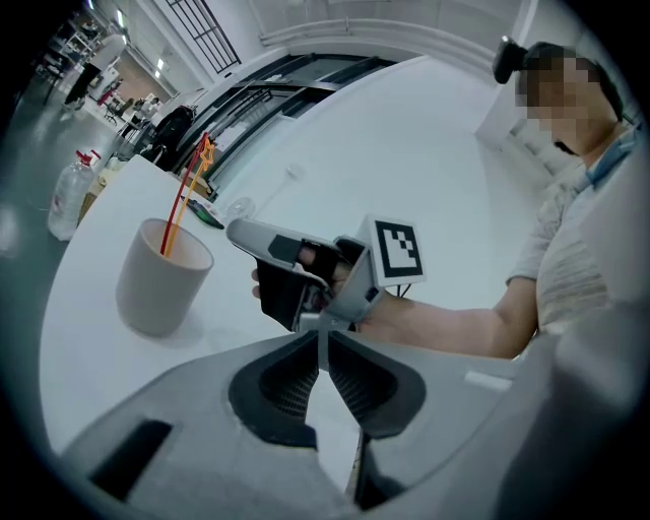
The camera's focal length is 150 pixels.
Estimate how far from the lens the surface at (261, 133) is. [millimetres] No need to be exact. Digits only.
1514
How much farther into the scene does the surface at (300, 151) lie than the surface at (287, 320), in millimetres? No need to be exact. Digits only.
722
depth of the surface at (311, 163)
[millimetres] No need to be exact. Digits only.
849
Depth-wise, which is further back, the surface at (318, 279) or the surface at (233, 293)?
surface at (233, 293)
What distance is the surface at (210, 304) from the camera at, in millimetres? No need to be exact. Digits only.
212
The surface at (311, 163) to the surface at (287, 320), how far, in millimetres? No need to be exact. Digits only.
947
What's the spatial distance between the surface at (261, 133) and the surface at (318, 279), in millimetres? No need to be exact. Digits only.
2220
